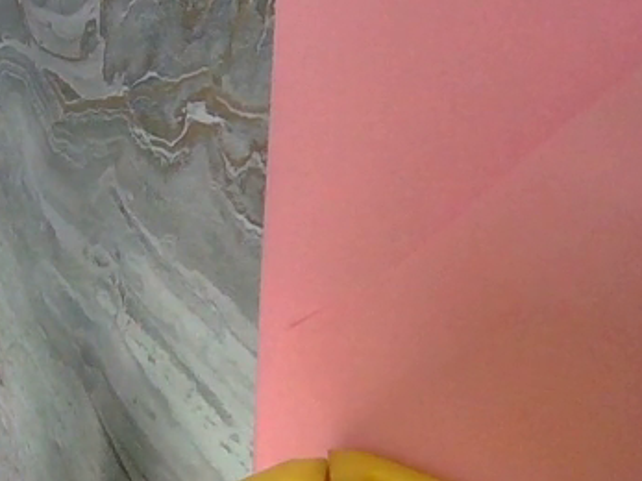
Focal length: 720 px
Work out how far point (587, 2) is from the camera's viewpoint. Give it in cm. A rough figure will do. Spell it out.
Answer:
six centimetres
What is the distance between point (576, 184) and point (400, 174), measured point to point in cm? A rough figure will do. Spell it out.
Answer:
two centimetres
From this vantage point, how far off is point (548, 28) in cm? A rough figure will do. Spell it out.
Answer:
seven centimetres
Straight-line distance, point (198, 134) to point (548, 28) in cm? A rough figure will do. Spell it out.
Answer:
seven centimetres
